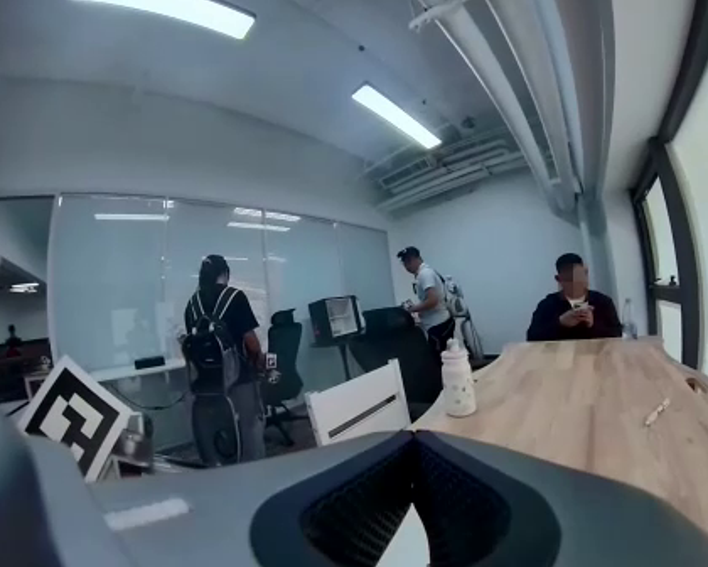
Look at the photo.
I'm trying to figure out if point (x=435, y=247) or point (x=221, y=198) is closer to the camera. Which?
Point (x=221, y=198).
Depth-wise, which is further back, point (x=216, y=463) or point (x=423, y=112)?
Point (x=423, y=112).
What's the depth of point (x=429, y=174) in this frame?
3.31 meters.
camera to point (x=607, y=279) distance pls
1.71 meters.
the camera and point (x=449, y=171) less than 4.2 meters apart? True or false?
True.
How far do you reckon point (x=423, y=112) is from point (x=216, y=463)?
3.74 meters.
